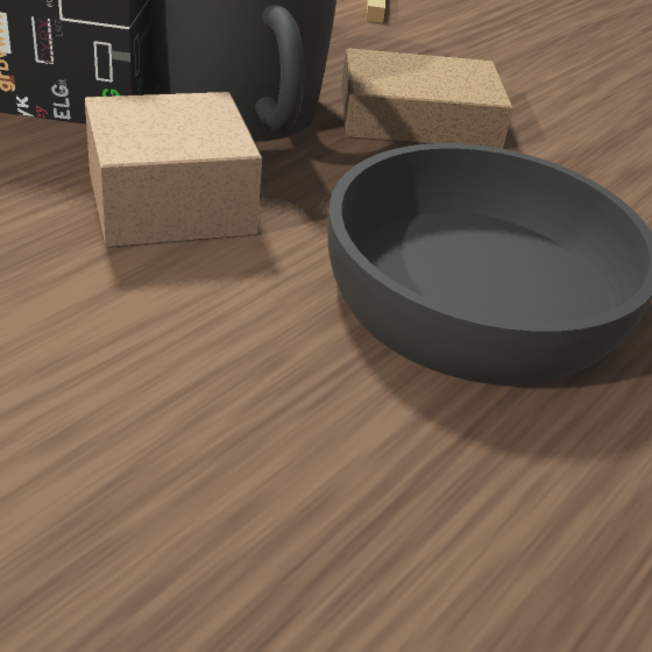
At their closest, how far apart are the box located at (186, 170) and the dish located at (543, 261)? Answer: 0.030 meters
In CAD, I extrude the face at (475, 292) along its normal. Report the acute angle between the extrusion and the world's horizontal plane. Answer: 90°
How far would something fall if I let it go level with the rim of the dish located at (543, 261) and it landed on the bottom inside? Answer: 0.028 meters
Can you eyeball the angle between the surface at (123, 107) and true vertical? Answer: 90°
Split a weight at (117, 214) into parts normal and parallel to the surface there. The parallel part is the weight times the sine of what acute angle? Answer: 90°
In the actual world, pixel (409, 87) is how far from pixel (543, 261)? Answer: 0.124 meters
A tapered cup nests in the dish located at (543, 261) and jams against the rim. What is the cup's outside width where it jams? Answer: 0.116 meters
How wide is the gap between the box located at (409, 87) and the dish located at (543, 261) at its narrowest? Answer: 0.058 meters
